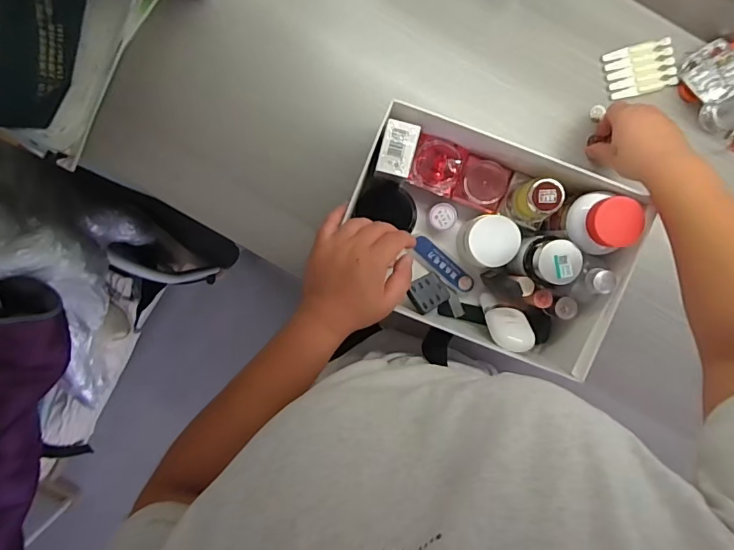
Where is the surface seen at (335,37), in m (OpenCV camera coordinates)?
(-0.041, -0.300, 0.566)

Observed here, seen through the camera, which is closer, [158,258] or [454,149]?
[454,149]

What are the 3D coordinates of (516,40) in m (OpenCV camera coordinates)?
(0.187, -0.294, 0.572)

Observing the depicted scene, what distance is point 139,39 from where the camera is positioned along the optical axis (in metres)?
0.560

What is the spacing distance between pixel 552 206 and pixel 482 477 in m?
0.327

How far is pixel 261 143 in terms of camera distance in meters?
0.578

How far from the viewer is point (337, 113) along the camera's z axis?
57.8cm

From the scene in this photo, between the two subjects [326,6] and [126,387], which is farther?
[126,387]

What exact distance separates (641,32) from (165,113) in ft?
1.953

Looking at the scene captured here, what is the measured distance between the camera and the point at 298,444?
0.941ft

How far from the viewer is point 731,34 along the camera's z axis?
1.832ft

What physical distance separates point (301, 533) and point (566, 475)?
149 millimetres

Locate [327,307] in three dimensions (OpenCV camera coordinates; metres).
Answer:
(-0.039, 0.031, 0.437)

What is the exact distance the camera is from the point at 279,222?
0.590m

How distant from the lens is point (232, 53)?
22.08 inches

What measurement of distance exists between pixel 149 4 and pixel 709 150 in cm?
72.7

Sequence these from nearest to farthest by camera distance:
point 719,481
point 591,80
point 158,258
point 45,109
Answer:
point 719,481
point 45,109
point 591,80
point 158,258

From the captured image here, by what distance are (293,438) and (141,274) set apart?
823mm

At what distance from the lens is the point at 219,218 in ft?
1.873

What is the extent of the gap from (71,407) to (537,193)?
0.990 m

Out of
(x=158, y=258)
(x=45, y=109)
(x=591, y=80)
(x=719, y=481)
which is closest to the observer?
(x=719, y=481)

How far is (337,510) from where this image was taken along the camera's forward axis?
0.829 ft

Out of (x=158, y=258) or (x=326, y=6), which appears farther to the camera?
(x=158, y=258)
